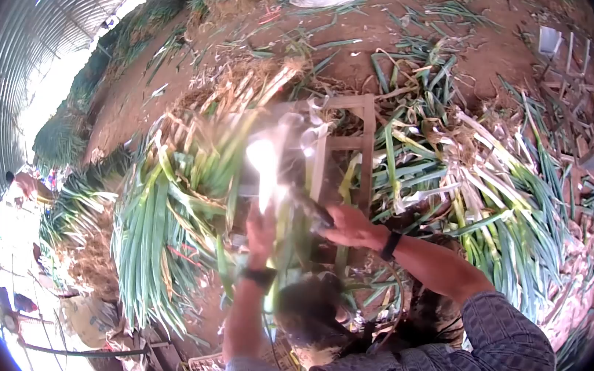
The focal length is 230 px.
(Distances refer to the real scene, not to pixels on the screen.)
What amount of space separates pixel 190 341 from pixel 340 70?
1763 mm

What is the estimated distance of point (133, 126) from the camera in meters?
1.79

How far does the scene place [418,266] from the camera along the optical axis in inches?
13.62

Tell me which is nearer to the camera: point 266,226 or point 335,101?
point 266,226

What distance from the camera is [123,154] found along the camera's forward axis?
5.392 feet

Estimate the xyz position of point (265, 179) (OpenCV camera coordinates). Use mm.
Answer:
(-66, -13, 477)

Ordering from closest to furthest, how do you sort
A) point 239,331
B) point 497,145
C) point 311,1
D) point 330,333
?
point 239,331 → point 330,333 → point 497,145 → point 311,1

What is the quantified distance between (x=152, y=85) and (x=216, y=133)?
2012 mm

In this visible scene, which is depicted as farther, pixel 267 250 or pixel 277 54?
pixel 277 54

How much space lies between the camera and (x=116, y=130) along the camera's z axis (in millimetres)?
1914

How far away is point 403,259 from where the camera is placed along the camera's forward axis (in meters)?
0.37

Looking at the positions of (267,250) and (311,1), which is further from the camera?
(311,1)

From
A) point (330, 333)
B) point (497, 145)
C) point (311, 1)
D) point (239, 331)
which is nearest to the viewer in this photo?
point (239, 331)

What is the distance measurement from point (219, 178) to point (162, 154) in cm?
22.2

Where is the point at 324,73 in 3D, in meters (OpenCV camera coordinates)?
(0.154, -0.626, 1.149)

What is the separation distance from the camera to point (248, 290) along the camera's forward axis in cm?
41.6

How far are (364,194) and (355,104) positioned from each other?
291mm

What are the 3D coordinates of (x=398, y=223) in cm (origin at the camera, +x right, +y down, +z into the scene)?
(39.4, 15.6, 80.9)

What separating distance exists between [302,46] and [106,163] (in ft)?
6.51

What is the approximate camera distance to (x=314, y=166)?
65.6 cm

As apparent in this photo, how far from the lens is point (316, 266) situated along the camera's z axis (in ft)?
2.69

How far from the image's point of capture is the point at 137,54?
2.46 meters

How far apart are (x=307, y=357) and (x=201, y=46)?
2.43 m
